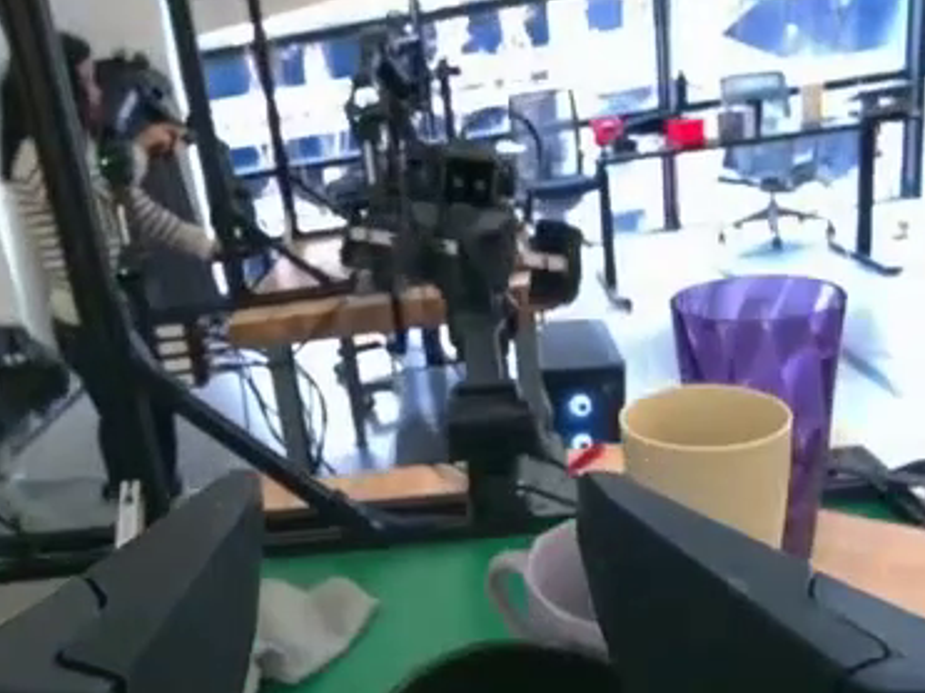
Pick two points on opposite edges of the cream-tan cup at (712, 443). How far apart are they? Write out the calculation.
True size ≈ 8.0 cm
Endpoints: (628, 404), (789, 479)
Size in pixels = √((789 - 628)² + (479 - 404)²) = 178 px
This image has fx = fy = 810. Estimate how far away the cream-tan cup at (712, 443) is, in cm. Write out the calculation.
Distance from the camera = focal length · true size / size in pixels = 810 · 8.0 / 178 = 36.4 cm
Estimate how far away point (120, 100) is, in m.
2.063
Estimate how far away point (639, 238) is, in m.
4.922
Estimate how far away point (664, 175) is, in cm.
480.4
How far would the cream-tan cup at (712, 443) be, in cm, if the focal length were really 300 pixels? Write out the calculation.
Distance from the camera = focal length · true size / size in pixels = 300 · 8.0 / 178 = 13.5 cm
